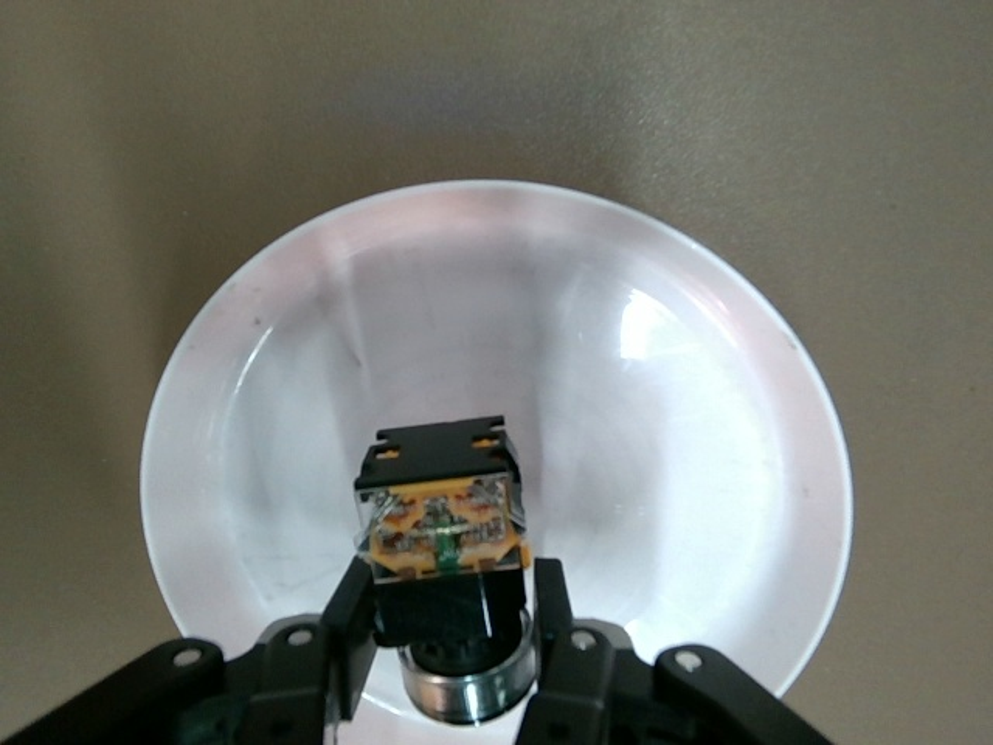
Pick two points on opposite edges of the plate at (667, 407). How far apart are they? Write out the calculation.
True size: about 17.7 cm
Opposite edges: (153, 404), (844, 451)
Size in pixels = sqrt((844 - 153)^2 + (451 - 404)^2) = 693 px
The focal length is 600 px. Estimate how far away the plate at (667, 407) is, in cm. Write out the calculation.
Depth = focal length * true size / size in pixels = 600 * 17.7 / 693 = 15.3 cm
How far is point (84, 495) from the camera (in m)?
0.184
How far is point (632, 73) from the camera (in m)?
0.141
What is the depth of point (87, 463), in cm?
18.0
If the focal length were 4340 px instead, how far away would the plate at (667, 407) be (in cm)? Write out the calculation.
Depth = focal length * true size / size in pixels = 4340 * 17.7 / 693 = 110.8 cm
